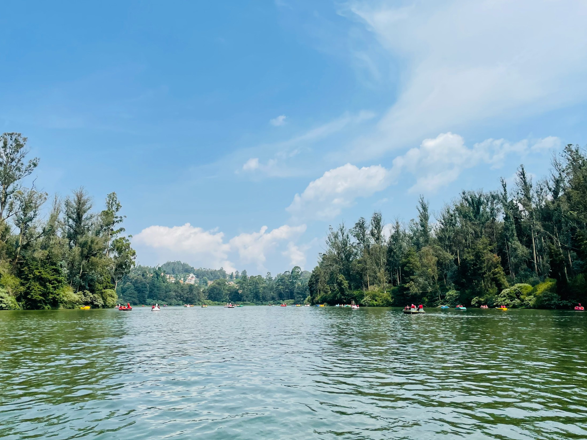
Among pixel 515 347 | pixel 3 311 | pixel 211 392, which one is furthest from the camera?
pixel 3 311

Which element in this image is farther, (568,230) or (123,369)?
(568,230)

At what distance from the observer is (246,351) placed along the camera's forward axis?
2558cm

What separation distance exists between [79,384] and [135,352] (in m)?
9.66

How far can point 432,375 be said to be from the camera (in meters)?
17.1

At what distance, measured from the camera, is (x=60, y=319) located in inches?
1995

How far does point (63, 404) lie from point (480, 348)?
22.4m

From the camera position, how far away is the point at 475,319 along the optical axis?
166ft

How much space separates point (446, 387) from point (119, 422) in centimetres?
1115

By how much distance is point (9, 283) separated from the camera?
7186 centimetres

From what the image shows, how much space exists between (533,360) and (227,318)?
197 ft

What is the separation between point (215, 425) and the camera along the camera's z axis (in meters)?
10.8

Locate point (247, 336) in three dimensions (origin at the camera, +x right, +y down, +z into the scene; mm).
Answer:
(-4082, 10353, 35626)

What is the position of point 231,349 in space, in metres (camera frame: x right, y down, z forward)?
(-4.05, 8.51, 26.48)

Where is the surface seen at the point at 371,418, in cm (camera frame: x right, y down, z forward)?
(219, 556, 1128)

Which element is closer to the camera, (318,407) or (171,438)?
(171,438)

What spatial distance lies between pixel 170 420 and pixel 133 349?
640 inches

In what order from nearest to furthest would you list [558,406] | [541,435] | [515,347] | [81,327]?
[541,435]
[558,406]
[515,347]
[81,327]

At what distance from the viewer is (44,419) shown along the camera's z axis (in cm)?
1116

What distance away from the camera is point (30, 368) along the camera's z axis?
1825cm

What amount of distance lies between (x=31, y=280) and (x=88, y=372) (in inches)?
2757

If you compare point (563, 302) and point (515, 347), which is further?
point (563, 302)

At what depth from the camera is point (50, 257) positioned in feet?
260
